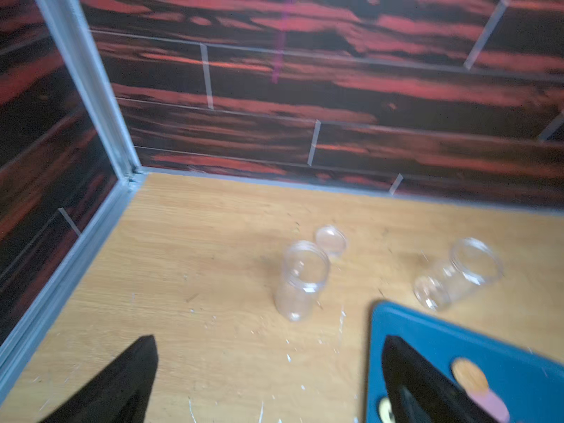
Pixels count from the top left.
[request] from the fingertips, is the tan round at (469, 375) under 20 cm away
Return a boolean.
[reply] False
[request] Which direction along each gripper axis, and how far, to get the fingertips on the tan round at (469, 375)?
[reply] Right by 29.0 cm; down by 25.5 cm; forward by 14.0 cm
